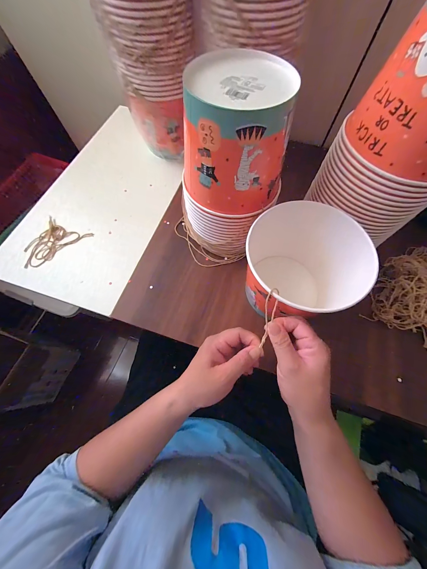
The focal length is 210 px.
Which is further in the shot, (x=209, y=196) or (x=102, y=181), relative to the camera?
(x=102, y=181)

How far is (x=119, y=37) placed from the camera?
347mm

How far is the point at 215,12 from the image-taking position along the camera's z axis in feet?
0.981

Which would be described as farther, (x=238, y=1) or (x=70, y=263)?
(x=70, y=263)

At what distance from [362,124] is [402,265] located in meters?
0.248

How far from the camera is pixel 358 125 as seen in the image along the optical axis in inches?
10.34

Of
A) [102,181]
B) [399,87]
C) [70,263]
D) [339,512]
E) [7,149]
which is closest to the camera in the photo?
[399,87]

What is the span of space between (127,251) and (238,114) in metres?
0.309

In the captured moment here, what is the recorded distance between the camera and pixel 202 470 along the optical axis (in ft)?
1.010

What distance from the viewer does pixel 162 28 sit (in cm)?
33.3

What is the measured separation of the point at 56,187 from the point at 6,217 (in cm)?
50.5

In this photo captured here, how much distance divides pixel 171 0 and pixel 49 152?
97.1 cm

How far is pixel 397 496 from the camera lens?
0.479 meters

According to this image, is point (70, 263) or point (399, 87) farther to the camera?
point (70, 263)

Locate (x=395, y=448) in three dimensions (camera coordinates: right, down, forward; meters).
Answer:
(0.431, 0.389, 0.503)

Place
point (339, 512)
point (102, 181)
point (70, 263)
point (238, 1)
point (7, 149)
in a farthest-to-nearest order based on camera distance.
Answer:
point (7, 149)
point (102, 181)
point (70, 263)
point (238, 1)
point (339, 512)

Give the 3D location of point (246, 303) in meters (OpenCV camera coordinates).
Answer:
(0.059, 0.034, 0.380)

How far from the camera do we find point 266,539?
0.720ft

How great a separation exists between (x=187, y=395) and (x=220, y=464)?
0.185 meters

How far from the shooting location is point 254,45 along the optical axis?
1.041 ft

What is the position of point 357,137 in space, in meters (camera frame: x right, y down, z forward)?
(0.180, -0.184, 0.266)

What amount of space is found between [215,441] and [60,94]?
1.278 m

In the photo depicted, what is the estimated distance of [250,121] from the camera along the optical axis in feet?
0.730
